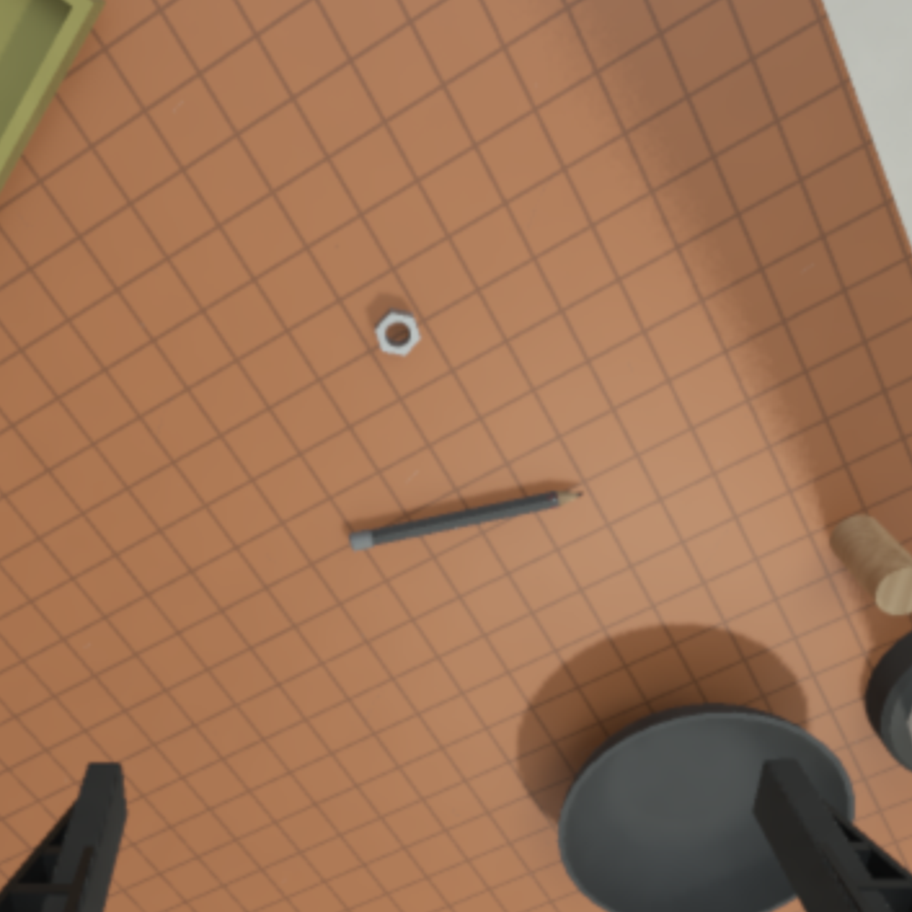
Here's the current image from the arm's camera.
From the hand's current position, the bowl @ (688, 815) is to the right.
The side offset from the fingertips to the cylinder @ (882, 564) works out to 209 mm to the right.
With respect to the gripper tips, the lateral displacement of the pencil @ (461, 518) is 39 mm to the right.
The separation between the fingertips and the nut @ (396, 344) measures 261 mm.
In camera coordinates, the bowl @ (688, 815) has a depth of 519 mm.
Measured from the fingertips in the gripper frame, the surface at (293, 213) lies 33 mm to the left, 49 mm up and 266 mm forward.
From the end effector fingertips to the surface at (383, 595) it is 297 mm.
